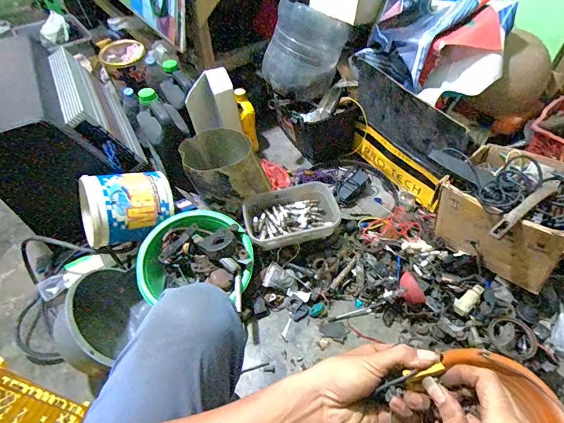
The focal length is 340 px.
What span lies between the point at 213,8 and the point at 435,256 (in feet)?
3.164

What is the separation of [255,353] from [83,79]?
1.000 metres

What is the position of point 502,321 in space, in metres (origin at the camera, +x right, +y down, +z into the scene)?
(0.502, 0.249, 0.763)

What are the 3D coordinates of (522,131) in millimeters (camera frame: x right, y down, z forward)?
(658, -218, 922)

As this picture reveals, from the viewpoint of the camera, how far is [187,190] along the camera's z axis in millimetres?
1065

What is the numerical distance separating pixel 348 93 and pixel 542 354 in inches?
34.81

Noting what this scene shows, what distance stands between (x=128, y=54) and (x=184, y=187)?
52.5cm

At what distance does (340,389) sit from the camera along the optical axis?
1.048 feet

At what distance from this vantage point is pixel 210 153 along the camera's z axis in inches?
42.03

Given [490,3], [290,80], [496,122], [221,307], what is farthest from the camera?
[290,80]

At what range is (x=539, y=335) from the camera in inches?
29.52

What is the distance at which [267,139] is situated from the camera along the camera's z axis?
138.4cm

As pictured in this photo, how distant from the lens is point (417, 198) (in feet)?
3.506

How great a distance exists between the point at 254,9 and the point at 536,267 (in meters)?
1.101

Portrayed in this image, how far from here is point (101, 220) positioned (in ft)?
2.660

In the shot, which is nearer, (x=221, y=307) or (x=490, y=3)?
(x=221, y=307)

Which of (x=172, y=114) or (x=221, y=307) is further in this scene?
(x=172, y=114)

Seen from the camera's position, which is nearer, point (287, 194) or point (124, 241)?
point (124, 241)

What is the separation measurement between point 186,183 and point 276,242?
1.181ft

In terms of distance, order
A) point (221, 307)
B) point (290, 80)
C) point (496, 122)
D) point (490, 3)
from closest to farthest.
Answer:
point (221, 307)
point (490, 3)
point (496, 122)
point (290, 80)

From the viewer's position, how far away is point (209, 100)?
978 millimetres

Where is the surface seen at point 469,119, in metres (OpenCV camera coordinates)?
(0.518, -0.254, 0.937)

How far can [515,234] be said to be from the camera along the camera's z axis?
740mm
